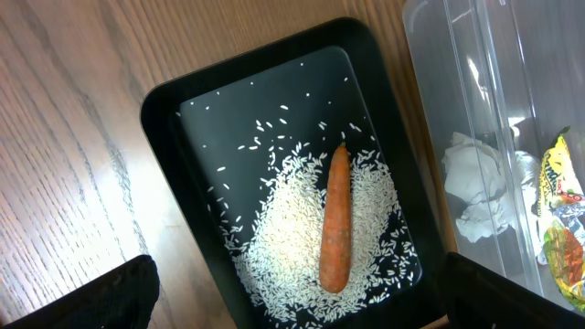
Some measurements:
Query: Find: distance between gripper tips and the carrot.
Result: approx 16.6 cm
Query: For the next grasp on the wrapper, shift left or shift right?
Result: right
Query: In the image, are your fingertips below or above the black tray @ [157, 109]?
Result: In the image, the fingertips are below the black tray @ [157, 109].
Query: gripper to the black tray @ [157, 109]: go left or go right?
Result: Left, I think.
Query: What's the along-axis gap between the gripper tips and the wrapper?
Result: Looks like 14.6 cm.
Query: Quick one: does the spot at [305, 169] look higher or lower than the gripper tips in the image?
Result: The spot at [305, 169] is higher in the image.
